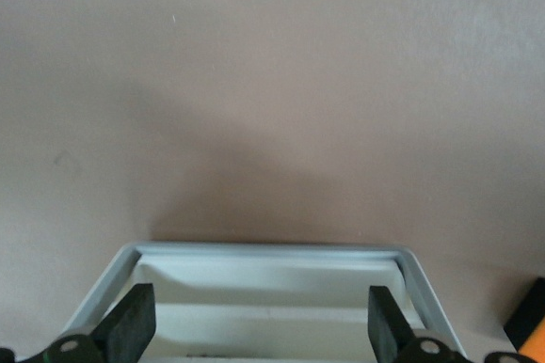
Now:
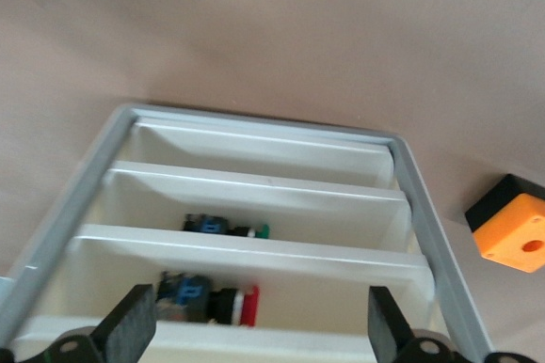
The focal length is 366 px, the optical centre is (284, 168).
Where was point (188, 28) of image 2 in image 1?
[184, 168]
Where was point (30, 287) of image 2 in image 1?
out of view
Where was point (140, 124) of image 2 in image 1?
[142, 262]
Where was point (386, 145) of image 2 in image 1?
[393, 260]
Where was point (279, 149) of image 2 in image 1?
[281, 275]
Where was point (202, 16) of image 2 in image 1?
[196, 156]
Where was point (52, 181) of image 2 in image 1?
[59, 327]
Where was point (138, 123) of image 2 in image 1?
[140, 261]
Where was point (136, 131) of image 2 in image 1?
[137, 269]
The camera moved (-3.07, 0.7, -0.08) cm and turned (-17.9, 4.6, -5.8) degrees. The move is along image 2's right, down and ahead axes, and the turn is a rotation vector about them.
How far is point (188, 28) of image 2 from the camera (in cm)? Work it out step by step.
In image 1: (184, 168)
Lens distortion: small
With the camera's turn undone = (184, 168) rotated by (17.9, -4.6, 5.8) degrees = (151, 35)
Shift in x = 151 - 188 = -37 px
Pixels from centre = 151 - 284 = -133 px
Depth = (focal length * move right - pixels from centre * move ahead) / shift = (366 * (-3.07) - (-133) * (-0.08)) / (-37) = (-1123.62 - 10.64) / (-37) = -1134.26 / (-37) = 30.7 cm
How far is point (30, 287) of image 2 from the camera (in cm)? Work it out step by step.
In image 1: out of view, so can't triangulate
Depth by eye: about 20.7 cm
